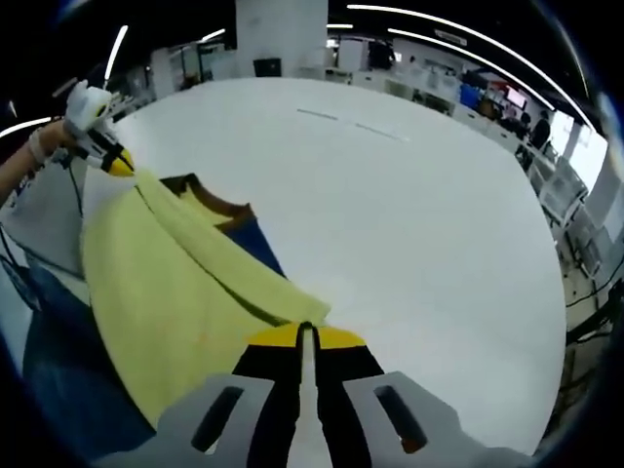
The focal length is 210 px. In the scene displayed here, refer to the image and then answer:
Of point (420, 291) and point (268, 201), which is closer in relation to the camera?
point (420, 291)

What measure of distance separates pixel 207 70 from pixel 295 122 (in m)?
6.22

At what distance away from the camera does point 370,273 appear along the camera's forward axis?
173 millimetres

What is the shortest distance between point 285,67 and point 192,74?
158.02 inches

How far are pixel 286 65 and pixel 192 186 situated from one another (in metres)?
2.90

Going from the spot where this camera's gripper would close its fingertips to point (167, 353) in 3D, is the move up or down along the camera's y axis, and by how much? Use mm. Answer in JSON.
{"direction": "down", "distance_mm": 35}

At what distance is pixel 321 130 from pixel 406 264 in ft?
1.06

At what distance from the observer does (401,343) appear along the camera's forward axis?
0.13 metres

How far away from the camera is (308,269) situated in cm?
17.5

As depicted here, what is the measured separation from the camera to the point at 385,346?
0.427ft

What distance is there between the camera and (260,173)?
0.27 meters

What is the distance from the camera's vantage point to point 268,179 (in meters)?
0.26

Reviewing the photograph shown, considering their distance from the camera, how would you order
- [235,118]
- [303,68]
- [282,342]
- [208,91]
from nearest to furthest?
[282,342]
[235,118]
[208,91]
[303,68]

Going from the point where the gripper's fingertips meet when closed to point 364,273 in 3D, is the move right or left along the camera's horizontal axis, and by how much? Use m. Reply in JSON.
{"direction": "right", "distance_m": 0.037}

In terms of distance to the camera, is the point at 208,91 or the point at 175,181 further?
the point at 208,91

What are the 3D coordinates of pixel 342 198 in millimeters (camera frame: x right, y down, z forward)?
(41, -43, 237)

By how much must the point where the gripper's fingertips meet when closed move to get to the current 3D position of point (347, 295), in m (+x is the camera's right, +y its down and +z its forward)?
(0.021, -0.007, 0.032)

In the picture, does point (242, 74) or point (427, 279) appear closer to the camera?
point (427, 279)

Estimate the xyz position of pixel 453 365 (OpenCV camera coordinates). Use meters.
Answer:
(0.119, 0.106, 0.112)

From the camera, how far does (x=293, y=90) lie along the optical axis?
2.291 ft

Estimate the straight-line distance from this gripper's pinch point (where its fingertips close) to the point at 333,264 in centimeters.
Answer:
6.0

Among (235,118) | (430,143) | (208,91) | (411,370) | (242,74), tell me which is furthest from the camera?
(242,74)

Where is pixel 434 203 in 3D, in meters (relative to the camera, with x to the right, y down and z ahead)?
(0.171, -0.043, 0.240)

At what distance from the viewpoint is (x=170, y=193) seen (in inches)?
9.10

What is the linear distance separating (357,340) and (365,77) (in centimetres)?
249.8

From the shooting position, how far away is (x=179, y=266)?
0.541 ft

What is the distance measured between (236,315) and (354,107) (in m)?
0.62
